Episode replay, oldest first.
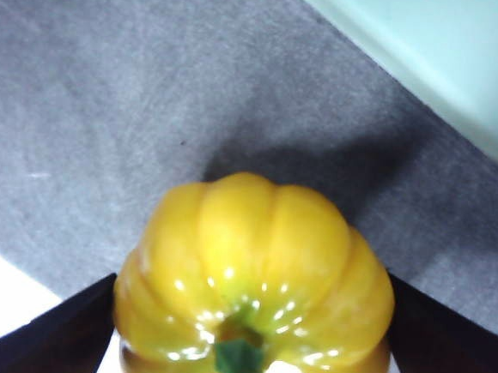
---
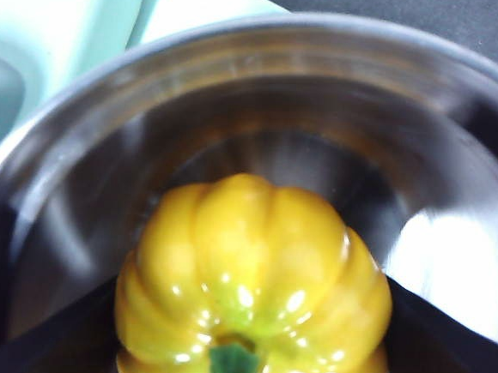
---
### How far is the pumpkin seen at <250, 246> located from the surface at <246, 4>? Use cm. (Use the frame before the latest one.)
7.6cm.

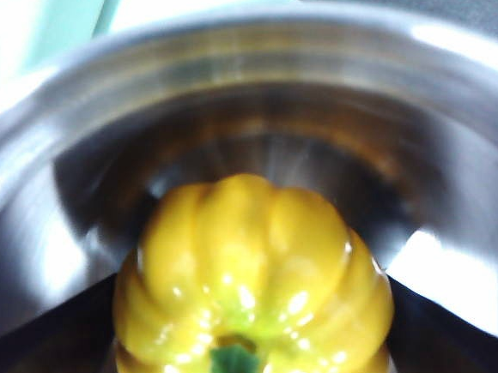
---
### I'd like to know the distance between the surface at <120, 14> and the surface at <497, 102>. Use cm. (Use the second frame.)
12.4cm.

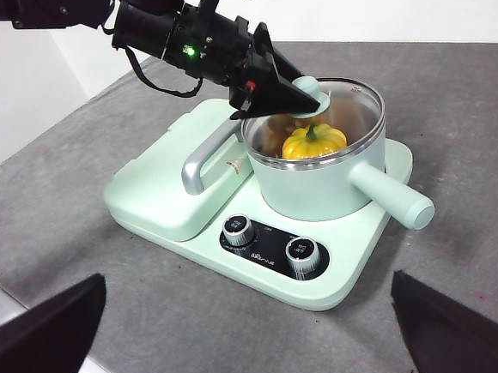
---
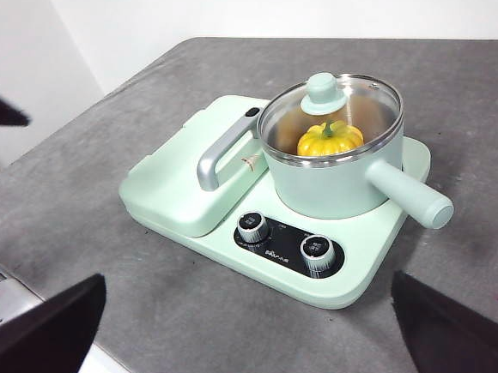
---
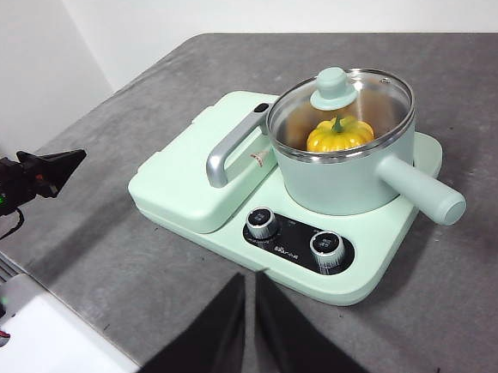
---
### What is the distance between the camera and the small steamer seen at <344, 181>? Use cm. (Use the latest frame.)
38.9cm.

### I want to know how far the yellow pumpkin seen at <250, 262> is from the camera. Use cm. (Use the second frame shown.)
8.0cm.

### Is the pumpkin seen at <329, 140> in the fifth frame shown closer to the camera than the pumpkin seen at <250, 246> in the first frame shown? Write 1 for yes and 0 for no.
0

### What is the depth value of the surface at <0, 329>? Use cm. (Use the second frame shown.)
10.1cm.

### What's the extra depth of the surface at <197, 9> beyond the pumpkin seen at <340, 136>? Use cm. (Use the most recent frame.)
63.0cm.

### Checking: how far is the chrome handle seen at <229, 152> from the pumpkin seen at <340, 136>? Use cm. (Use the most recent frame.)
13.1cm.

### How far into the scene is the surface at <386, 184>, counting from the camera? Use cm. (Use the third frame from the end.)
36.0cm.

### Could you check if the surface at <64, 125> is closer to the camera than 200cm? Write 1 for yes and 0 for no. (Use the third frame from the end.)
1

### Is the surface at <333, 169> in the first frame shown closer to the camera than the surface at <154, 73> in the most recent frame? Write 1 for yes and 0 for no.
1

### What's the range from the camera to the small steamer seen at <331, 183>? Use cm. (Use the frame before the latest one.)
39.2cm.

